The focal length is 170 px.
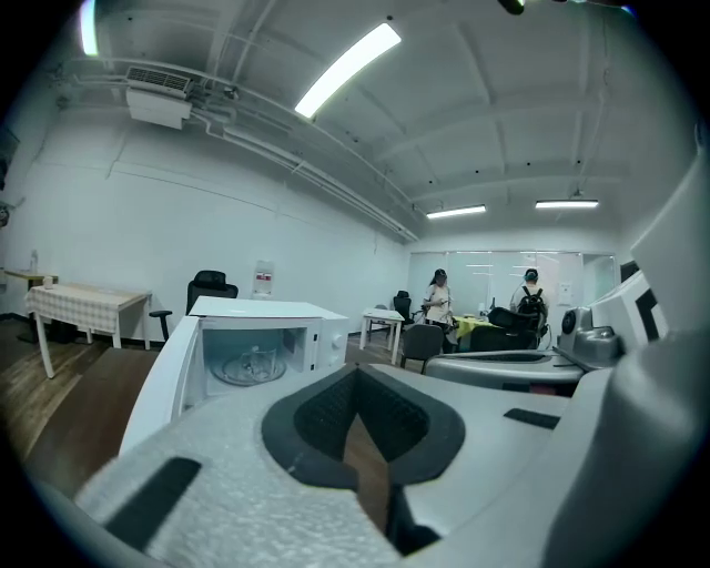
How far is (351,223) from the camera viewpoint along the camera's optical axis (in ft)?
11.31

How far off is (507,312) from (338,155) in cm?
313.3

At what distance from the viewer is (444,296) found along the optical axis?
2.31 metres

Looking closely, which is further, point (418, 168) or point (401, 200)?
point (401, 200)

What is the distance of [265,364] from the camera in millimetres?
440

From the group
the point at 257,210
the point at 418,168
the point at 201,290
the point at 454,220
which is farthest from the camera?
the point at 454,220

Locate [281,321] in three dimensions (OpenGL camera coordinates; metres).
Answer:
(-0.199, -0.109, -0.424)

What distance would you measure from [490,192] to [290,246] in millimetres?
4466

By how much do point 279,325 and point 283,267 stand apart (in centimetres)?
227.7

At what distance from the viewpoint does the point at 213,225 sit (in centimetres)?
174.9

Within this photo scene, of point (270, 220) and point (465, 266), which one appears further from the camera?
point (465, 266)

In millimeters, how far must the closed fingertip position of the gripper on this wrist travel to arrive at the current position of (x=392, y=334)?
3162

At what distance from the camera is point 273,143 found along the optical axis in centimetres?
186.3

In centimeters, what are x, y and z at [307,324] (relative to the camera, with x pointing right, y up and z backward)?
(-14.2, -13.1, -48.4)

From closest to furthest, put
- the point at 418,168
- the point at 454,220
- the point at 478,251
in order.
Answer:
the point at 418,168 → the point at 478,251 → the point at 454,220

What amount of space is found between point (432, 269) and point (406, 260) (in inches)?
32.96

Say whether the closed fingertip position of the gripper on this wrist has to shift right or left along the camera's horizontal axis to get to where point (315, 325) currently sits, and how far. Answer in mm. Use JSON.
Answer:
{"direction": "left", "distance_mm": 130}

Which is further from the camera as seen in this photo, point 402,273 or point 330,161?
point 402,273

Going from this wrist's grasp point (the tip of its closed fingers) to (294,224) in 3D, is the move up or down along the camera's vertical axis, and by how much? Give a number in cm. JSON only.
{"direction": "up", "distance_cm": 97.3}

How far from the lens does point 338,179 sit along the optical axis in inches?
110.12

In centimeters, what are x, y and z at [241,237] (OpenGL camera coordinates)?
(-157.3, 59.6, -202.2)

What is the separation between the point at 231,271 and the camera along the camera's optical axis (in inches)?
76.97

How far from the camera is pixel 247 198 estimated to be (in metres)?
2.02

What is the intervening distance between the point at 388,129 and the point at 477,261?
11.419 ft

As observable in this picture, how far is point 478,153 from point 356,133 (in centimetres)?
222.4

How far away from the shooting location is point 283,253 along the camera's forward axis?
2.47 m

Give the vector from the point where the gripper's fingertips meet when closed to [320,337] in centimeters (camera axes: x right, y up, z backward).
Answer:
(-11.8, -12.6, -39.5)
